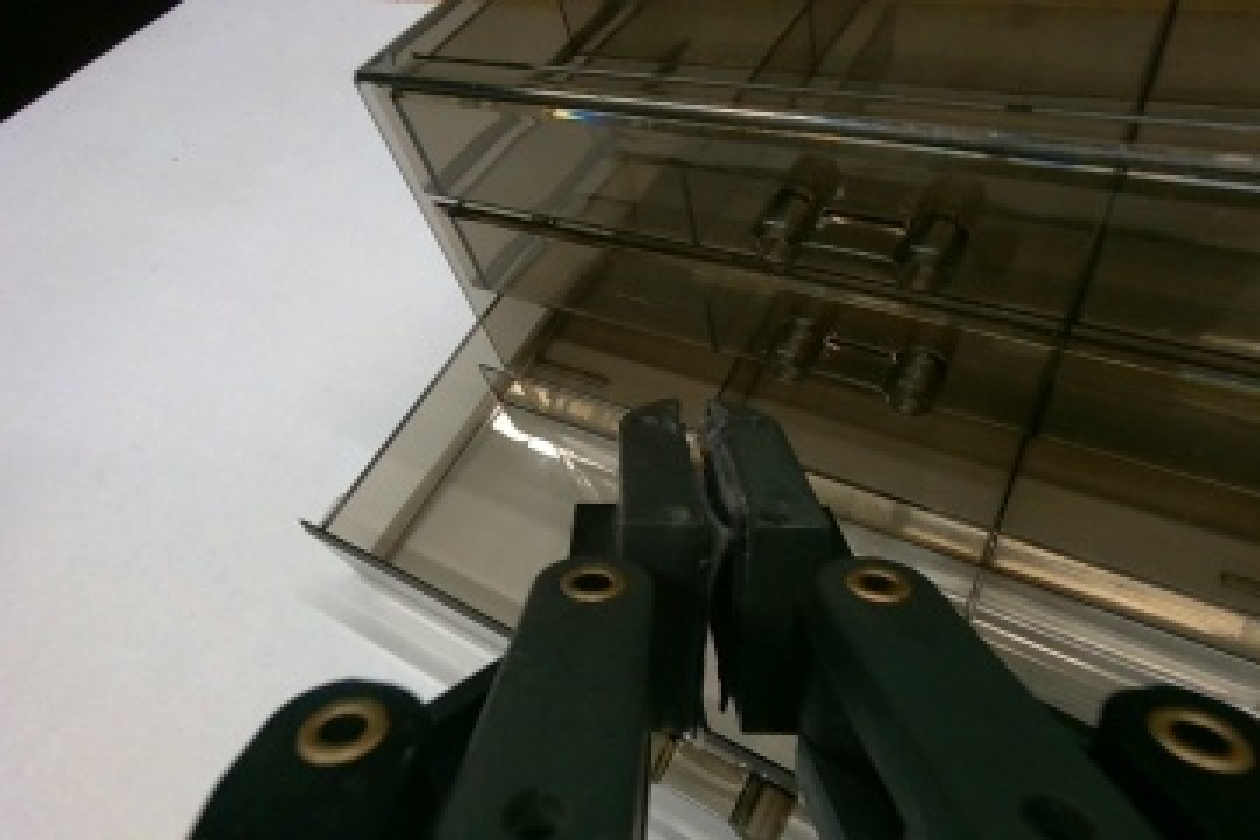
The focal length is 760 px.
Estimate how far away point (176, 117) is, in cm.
42.6
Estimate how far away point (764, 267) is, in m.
0.15
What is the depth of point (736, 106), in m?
0.13
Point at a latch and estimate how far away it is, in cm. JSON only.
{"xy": [827, 222], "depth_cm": 13.2}
